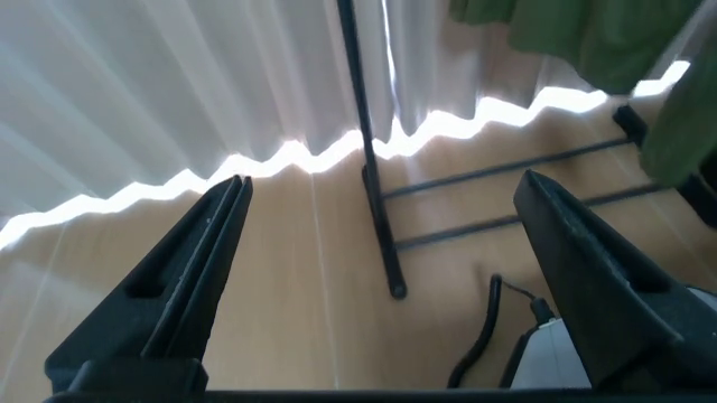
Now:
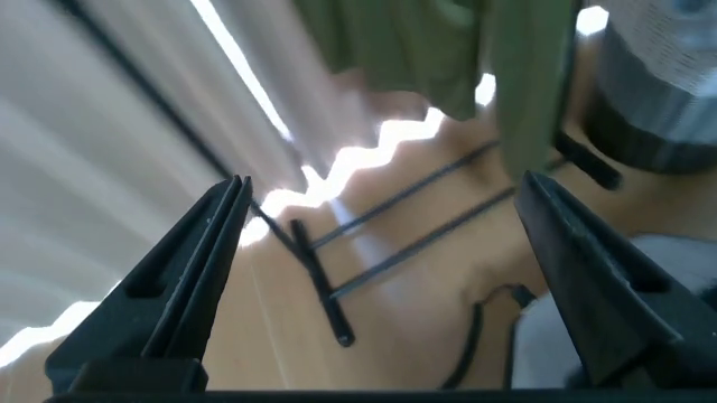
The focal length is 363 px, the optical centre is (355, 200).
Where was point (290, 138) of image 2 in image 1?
[393, 83]
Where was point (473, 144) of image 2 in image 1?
[568, 144]
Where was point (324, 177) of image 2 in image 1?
[409, 133]
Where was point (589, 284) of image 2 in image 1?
on the gripper
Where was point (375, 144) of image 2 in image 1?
[471, 116]
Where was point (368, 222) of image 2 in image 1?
[441, 189]
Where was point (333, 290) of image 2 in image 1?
[393, 243]
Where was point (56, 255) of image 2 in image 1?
[137, 131]
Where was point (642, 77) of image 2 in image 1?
out of view
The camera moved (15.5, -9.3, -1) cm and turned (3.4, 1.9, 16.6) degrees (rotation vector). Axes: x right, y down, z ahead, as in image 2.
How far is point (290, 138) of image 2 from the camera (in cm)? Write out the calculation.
Same point in image 1: (393, 83)
Lens distortion: small
With the camera's turn undone = (393, 83) rotated by (-3.4, -1.9, -16.6) degrees = (349, 102)
Shift in x = 349 − 290 = 59 px
Pixels from centre = 349 − 355 = -6 px
Depth = (focal length × move right − pixels from centre × move ahead) / shift = (363 × 15.5 − (-6) × (-1)) / 59 = (5626.5 − 6) / 59 = 5620.5 / 59 = 95.3 cm
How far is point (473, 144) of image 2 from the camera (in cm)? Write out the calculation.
Same point in image 1: (568, 144)
Lens distortion: small
With the camera's turn undone = (568, 144) rotated by (-3.4, -1.9, -16.6) degrees = (529, 111)
Shift in x = 529 − 473 = 56 px
Pixels from centre = 529 − 355 = 174 px
Depth = (focal length × move right − pixels from centre × move ahead) / shift = (363 × 15.5 − 174 × (-1)) / 56 = (5626.5 − (-174)) / 56 = 5800.5 / 56 = 103.6 cm
